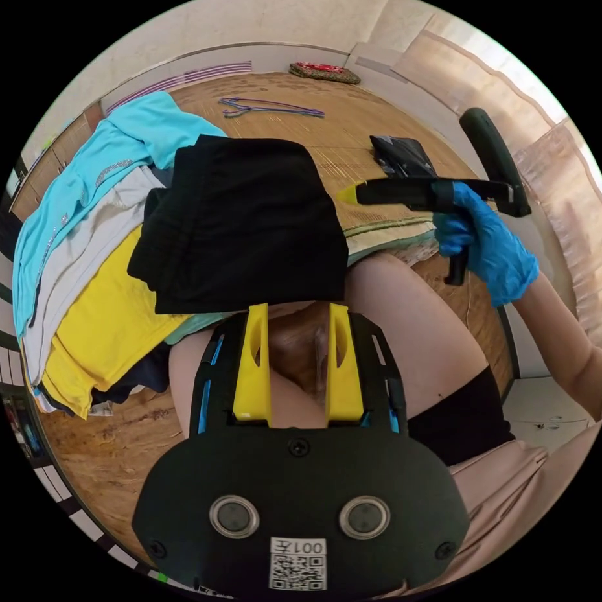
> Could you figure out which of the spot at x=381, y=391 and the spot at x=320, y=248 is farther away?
spot at x=320, y=248
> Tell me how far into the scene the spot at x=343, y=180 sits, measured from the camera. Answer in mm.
349
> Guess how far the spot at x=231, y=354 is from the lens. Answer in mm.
83
